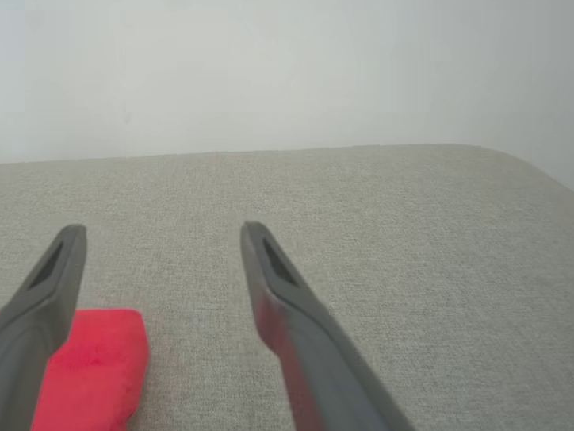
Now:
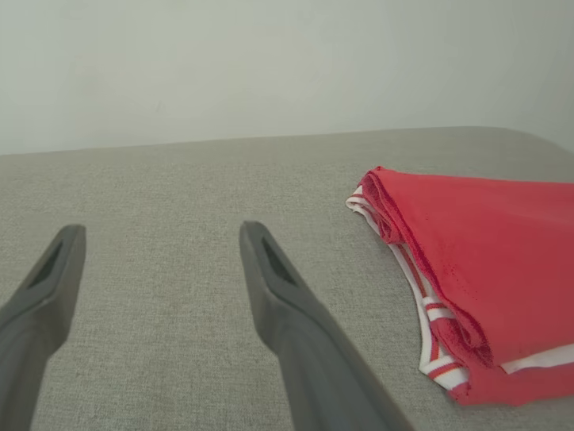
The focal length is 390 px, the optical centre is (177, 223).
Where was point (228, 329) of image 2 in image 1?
[175, 377]
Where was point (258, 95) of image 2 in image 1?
[231, 107]
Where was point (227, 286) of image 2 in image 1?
[178, 324]
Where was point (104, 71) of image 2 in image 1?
[71, 79]
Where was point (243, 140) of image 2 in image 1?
[212, 156]
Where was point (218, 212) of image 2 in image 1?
[177, 236]
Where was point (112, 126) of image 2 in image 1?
[81, 136]
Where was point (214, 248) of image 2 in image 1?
[168, 278]
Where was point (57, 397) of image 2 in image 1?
out of view
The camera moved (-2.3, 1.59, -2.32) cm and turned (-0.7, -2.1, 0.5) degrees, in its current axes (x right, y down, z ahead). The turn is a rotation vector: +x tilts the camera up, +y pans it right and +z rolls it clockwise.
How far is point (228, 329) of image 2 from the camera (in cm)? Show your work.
Match in image 1: (175, 377)
Lens distortion: small
Without the rotation = (175, 377) rotated by (0.7, 2.1, -0.5) degrees = (191, 372)
Disparity in y = 372 - 329 = 43 px
Pixels from centre = 372 - 223 = 149 px
Depth = (focal length * move down - pixels from centre * move ahead) / disparity = (390 * 1.59 - 149 * (-2.32)) / 43 = (620.1 - (-345.68)) / 43 = 965.78 / 43 = 22.5 cm
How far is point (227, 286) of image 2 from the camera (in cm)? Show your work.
Match in image 1: (178, 324)
Lens distortion: small
Without the rotation = (178, 324) rotated by (0.7, 2.1, -0.5) degrees = (193, 319)
Disparity in x = 193 - 227 = -34 px
Pixels from centre = 193 - 177 = 16 px
Depth = (focal length * move right - pixels from centre * move ahead) / disparity = (390 * (-2.3) - 16 * (-2.32)) / (-34) = (-897 - (-37.12)) / (-34) = -859.88 / (-34) = 25.3 cm
